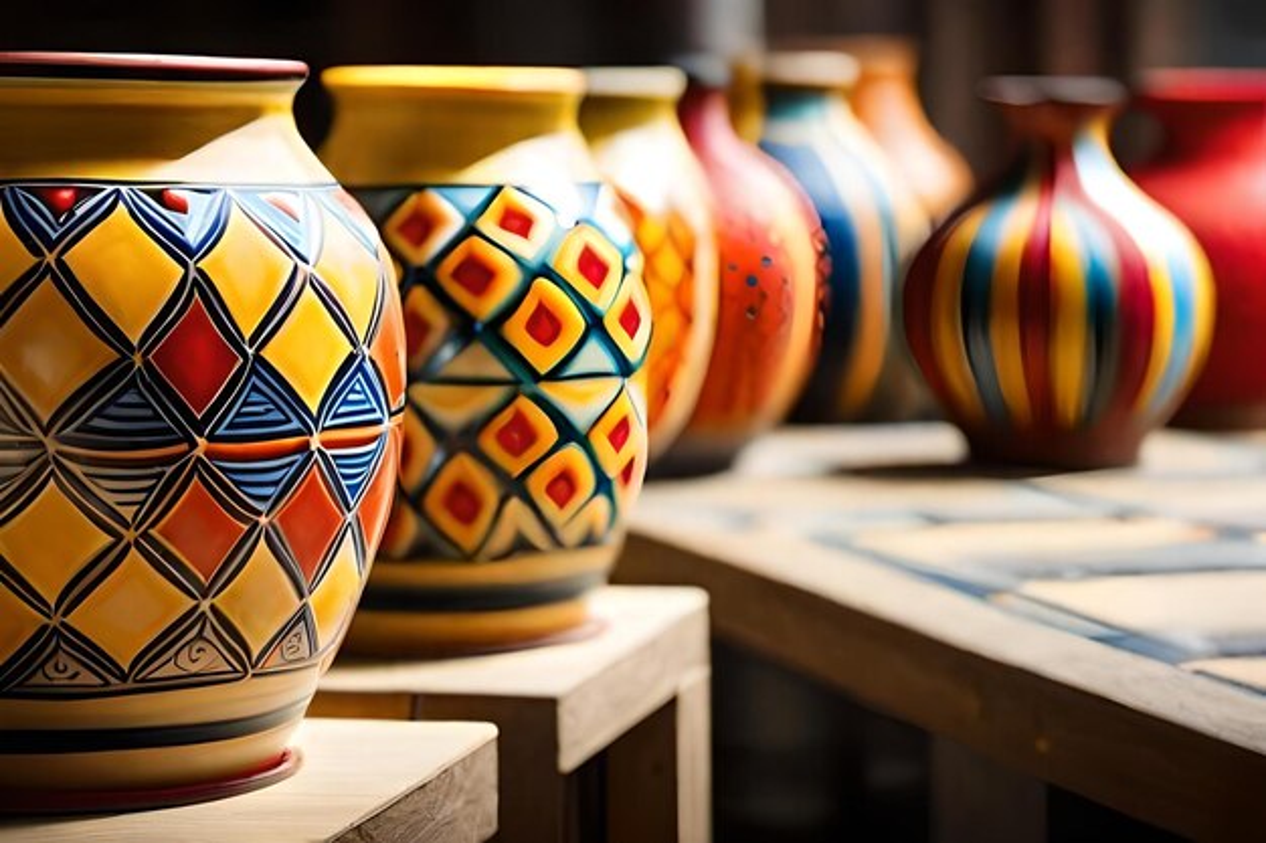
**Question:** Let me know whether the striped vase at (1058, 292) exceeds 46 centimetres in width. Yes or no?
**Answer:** No

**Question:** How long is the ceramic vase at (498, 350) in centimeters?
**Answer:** 29 centimetres

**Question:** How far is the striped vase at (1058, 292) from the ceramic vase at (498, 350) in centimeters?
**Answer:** 74 centimetres

